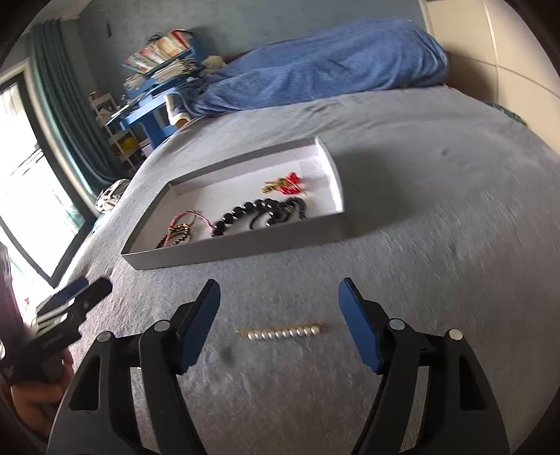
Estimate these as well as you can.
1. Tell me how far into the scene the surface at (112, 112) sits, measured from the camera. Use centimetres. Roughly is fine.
143 centimetres
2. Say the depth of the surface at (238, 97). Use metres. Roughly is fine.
0.86 metres
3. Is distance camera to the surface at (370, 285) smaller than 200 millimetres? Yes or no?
yes
